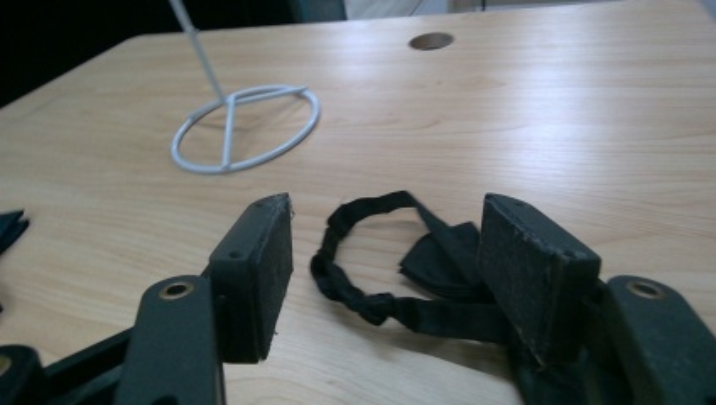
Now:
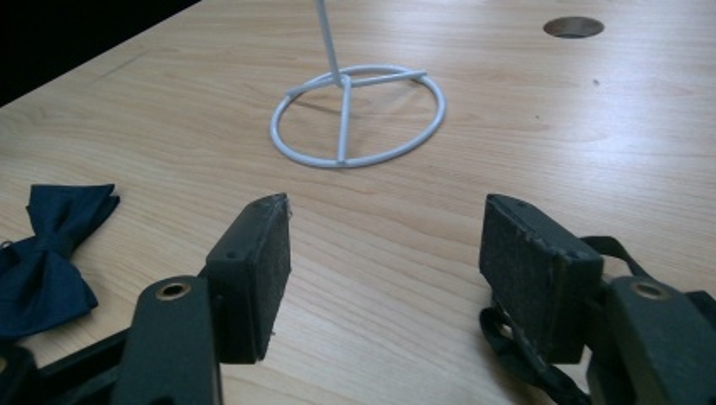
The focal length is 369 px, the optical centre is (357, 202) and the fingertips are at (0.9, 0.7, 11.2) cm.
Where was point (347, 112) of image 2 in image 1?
[230, 125]
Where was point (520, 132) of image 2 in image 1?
[375, 127]
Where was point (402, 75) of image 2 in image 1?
[286, 91]
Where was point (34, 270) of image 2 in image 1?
out of view
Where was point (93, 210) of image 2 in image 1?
[0, 232]
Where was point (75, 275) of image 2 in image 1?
out of view
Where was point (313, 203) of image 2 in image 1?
[201, 202]
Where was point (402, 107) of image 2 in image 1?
[284, 118]
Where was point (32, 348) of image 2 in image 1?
out of view
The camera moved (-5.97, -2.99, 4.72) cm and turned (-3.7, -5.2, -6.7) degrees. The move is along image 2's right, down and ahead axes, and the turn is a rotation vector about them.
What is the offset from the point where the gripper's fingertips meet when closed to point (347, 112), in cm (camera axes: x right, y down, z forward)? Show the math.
Match in image 1: (230, 125)
Lens distortion: small
Without the rotation = (230, 125) rotated by (3.7, 5.2, 6.7) degrees = (276, 90)
Shift in x = 276 - 347 = -71 px
Pixels from centre = 276 - 357 = -81 px
Depth = (focal length * move right - pixels from centre * move ahead) / shift = (369 * (-5.97) - (-81) * 4.72) / (-71) = (-2202.93 - (-382.32)) / (-71) = -1820.61 / (-71) = 25.6 cm
Right of the camera = (x - centre x) * depth / focal length = (347 - 357) * 25.6 / 369 = -0.7 cm
Down from the camera = (y - centre y) * depth / focal length = (112 - 202) * 25.6 / 369 = -6.2 cm
Offset = (right, down, depth) - fingertips = (-0.7, -6.2, 25.6) - (0.9, 0.7, 11.2) = (-1.6, -6.9, 14.4) cm
Would the fingertips close on that exact spot? no
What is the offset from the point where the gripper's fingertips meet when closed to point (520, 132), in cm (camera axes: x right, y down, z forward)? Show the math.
Match in image 1: (375, 127)
Lens distortion: small
Without the rotation = (375, 127) rotated by (3.7, 5.2, 6.7) degrees = (420, 106)
Shift in x = 420 - 520 = -100 px
Pixels from centre = 420 - 357 = 63 px
Depth = (focal length * move right - pixels from centre * move ahead) / shift = (369 * (-5.97) - 63 * 4.72) / (-100) = (-2202.93 - 297.36) / (-100) = -2500.29 / (-100) = 25.0 cm
Right of the camera ≈ 11.2 cm
Down from the camera ≈ -4.8 cm
Offset = (right, down, depth) - fingertips = (11.2, -4.8, 25.0) - (0.9, 0.7, 11.2) = (10.3, -5.5, 13.8) cm
Would the fingertips close on that exact spot? no
